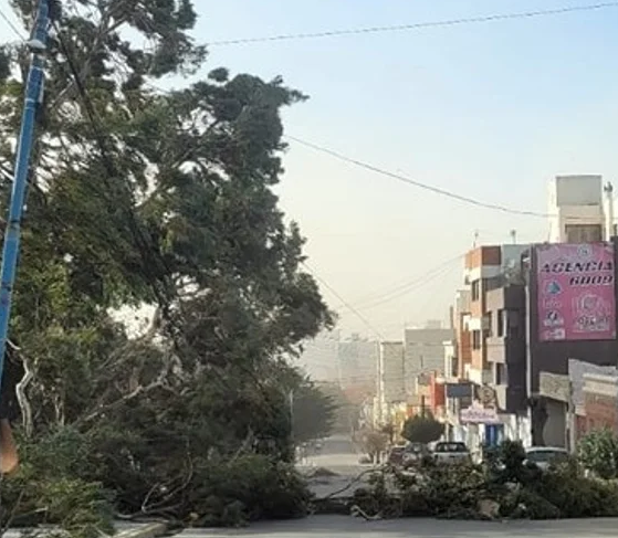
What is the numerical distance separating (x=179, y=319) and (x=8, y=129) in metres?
12.3

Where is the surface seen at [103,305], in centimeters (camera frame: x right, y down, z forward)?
(-392, 69, 2435)

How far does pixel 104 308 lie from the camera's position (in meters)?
25.7

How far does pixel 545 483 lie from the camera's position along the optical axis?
3319 cm

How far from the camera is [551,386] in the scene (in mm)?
60427

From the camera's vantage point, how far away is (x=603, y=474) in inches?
1599

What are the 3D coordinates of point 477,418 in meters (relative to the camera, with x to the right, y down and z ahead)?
(9.71, 8.62, 74.29)

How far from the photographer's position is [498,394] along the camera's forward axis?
71.1 meters

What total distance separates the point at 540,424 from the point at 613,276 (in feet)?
42.4

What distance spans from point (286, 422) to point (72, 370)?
1467cm

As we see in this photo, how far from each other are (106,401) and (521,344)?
38841 millimetres

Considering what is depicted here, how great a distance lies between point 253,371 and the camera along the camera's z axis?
36308 mm

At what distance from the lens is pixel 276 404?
1504 inches

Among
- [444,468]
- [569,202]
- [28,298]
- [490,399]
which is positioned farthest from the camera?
[490,399]

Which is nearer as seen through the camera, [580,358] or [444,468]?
[444,468]

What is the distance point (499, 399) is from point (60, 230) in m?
51.4

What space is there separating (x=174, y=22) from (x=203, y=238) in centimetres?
509

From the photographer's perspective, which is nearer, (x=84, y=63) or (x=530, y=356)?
(x=84, y=63)

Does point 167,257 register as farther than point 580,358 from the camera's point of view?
No

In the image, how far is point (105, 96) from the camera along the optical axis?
27217 millimetres

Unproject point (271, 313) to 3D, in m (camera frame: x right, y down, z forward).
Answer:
(-1.25, 1.46, 42.40)

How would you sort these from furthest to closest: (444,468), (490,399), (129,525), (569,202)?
(490,399), (569,202), (444,468), (129,525)

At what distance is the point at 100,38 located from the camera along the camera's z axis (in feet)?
93.9
